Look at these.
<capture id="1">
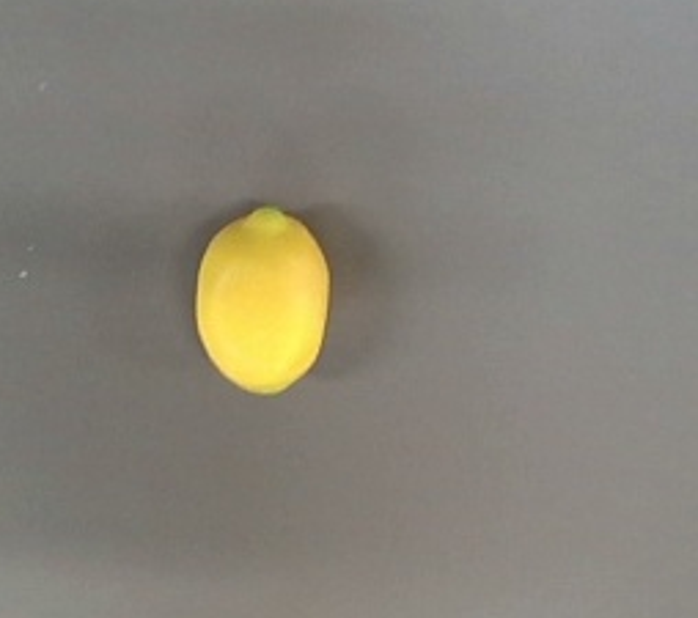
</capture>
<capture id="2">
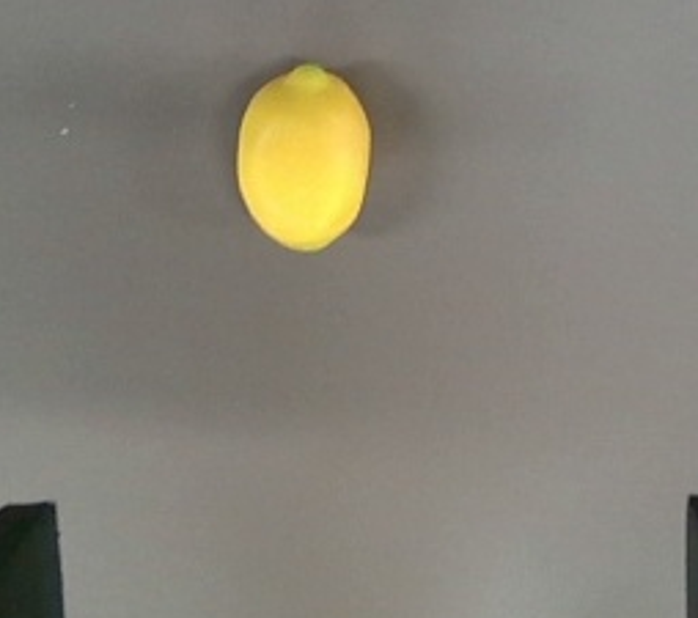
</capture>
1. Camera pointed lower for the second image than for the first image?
Yes.
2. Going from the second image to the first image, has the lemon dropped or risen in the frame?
Dropped.
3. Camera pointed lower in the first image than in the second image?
No.
